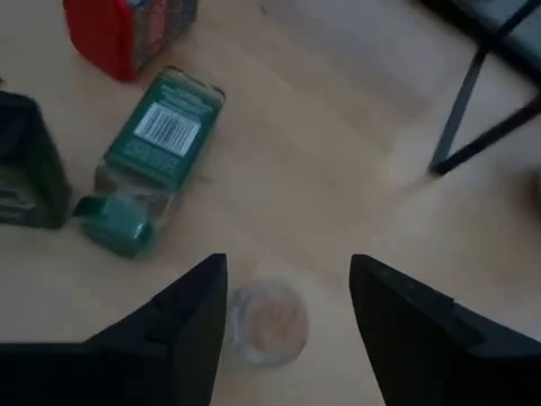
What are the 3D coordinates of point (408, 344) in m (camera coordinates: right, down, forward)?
(0.028, 0.028, 0.074)

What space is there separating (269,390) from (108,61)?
224 mm

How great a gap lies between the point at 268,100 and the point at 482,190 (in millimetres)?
198

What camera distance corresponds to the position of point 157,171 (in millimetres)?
184

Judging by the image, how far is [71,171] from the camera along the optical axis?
21.3 centimetres

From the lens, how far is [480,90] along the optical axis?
0.37m

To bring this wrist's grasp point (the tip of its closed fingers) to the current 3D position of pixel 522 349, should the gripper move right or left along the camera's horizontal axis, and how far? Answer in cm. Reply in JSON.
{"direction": "right", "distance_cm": 3.1}

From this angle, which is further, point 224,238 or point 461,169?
point 461,169

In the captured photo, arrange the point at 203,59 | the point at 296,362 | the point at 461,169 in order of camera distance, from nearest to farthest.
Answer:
the point at 296,362 → the point at 203,59 → the point at 461,169

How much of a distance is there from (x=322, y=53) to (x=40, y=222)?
256 mm

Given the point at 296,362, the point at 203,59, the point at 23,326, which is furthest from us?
the point at 203,59

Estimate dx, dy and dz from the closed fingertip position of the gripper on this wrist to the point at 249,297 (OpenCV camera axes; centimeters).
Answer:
(-1.6, 2.3, 5.5)

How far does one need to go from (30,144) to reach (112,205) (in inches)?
1.83

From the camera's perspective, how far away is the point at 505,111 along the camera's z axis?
0.38 meters

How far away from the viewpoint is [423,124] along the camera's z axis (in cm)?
32.7

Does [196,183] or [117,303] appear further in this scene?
[196,183]

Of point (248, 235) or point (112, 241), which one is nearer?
point (112, 241)

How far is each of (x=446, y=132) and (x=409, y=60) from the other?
0.08 meters

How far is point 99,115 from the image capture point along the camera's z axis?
0.23 m

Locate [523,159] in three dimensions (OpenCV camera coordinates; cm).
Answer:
(23.8, -4.1, 35.3)

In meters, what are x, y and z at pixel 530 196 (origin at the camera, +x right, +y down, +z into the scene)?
(0.232, -0.005, 0.335)

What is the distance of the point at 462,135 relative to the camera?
0.34 meters

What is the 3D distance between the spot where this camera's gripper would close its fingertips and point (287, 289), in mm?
64

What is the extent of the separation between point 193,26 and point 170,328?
279mm

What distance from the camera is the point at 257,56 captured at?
0.30 meters

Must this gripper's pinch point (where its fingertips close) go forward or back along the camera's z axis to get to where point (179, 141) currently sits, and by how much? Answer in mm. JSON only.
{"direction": "forward", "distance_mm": 85}

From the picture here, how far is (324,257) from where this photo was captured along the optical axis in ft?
0.80
